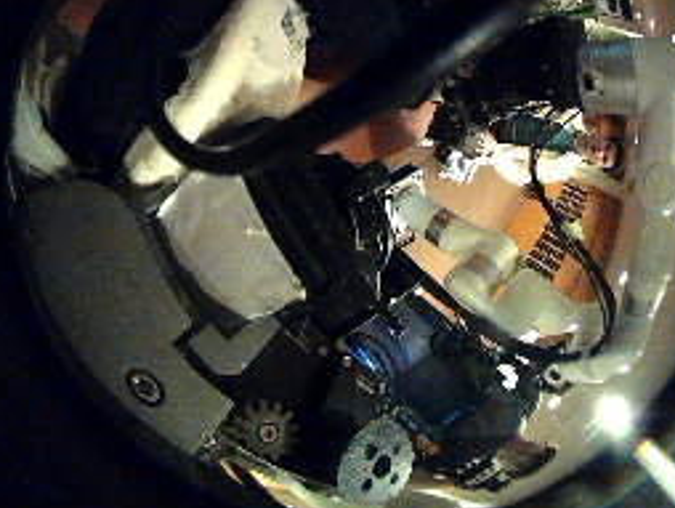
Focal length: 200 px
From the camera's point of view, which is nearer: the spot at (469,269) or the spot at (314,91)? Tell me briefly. the spot at (314,91)
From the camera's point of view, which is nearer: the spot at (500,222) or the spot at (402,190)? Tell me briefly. the spot at (402,190)
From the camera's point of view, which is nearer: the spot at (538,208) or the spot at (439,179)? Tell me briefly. the spot at (439,179)
